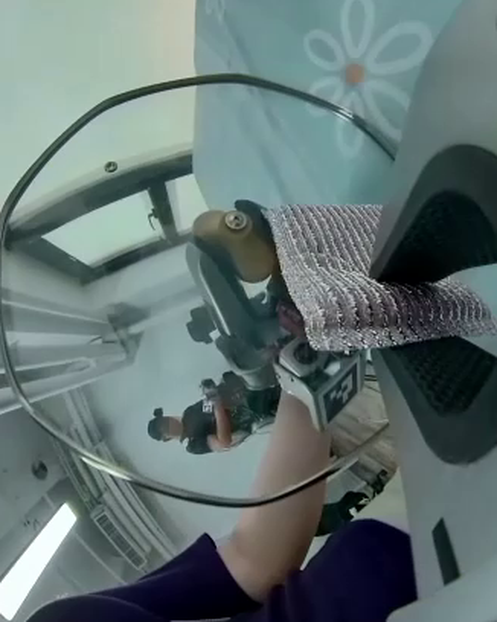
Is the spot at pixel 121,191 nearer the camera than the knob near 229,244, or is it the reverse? The knob near 229,244.
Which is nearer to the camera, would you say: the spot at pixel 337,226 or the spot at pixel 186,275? The spot at pixel 337,226.
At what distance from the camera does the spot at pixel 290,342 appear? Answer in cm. 18.3 centimeters.
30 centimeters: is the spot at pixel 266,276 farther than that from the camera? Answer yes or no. No.
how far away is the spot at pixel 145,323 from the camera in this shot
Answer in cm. 259.5 centimeters.
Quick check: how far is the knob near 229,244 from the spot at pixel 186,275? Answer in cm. 212.8 centimeters.
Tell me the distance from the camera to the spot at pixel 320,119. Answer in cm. 20.3 centimeters.
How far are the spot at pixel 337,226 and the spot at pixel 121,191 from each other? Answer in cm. 132.3 centimeters.
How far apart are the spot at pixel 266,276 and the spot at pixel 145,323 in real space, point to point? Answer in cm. 272.3 centimeters.
